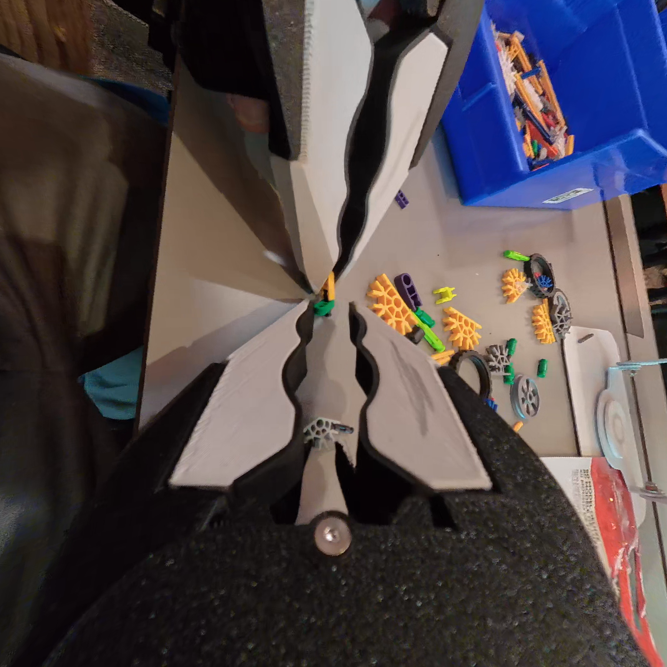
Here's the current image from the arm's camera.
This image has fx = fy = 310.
please estimate depth for the orange connector at pixel (329, 285)
Report lengths in centimetres. -> 14.8 cm
How much farther into the scene does the surface at (643, 159) lie than the grey connector at pixel (318, 432) (centimetres)? -> 7.5 cm
depth of the surface at (280, 520)
Report lengths in centimetres. -> 13.0 cm
whether the blue bin at pixel (564, 110) is farther from the viewer than the surface at (227, 255) -> Yep
What's the camera's distance to the surface at (13, 166) (centimetres)? -> 16.9 cm
